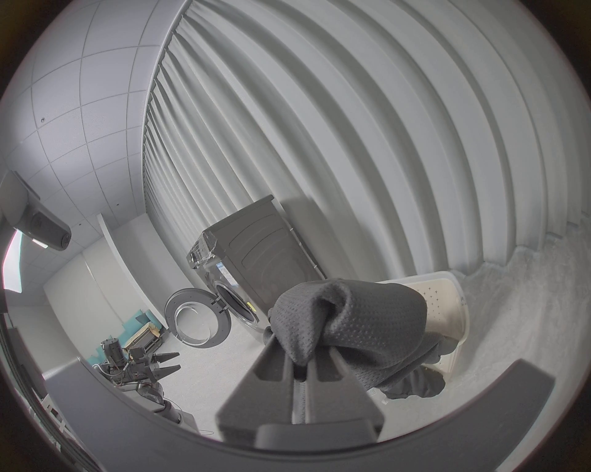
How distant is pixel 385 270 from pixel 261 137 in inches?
43.54

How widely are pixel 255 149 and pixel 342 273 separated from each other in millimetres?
964

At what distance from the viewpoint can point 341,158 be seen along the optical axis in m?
0.670

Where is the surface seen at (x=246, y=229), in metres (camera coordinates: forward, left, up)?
(0.668, 0.215, 0.026)

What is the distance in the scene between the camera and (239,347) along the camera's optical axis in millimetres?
1164

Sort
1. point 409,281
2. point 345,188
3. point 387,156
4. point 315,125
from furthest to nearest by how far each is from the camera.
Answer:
point 345,188, point 315,125, point 387,156, point 409,281

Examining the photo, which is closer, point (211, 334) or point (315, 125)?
point (315, 125)

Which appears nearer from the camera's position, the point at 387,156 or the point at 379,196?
the point at 387,156

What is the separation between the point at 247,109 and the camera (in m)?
0.804

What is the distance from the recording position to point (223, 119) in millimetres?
918

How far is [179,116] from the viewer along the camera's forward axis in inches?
43.06

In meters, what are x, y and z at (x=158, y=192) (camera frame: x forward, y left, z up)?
(2.145, 2.336, 0.740)

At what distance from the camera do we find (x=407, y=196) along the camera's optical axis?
597mm

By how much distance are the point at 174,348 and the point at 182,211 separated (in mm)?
2056

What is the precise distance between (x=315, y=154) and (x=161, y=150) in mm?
2041

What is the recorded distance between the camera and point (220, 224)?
58.9 centimetres

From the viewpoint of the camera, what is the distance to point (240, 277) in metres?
0.588

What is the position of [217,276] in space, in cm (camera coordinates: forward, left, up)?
(67.7, 36.2, -18.6)

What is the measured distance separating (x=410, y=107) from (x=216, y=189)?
138.8cm

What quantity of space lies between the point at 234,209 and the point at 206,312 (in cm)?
81.4

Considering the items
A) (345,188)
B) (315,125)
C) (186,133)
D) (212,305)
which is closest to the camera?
(315,125)

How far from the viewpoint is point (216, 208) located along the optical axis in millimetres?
1376
